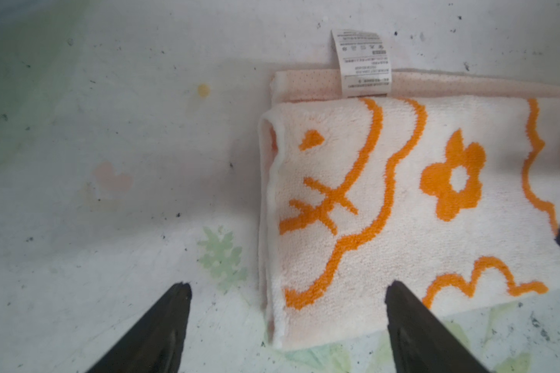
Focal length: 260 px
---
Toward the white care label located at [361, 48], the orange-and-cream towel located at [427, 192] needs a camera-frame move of 4cm left, 8cm up and 0cm back.
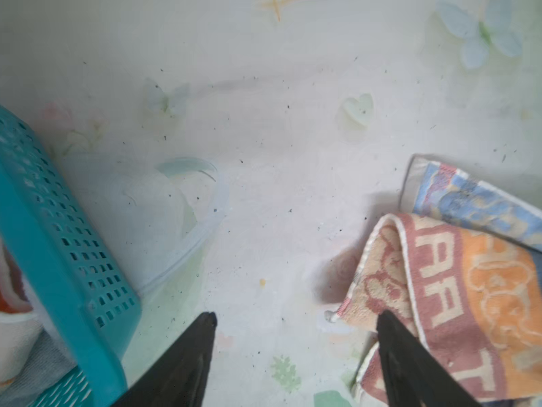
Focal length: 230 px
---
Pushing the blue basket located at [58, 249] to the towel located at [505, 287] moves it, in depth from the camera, farther
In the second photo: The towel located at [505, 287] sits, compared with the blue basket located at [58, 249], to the right in the photo.
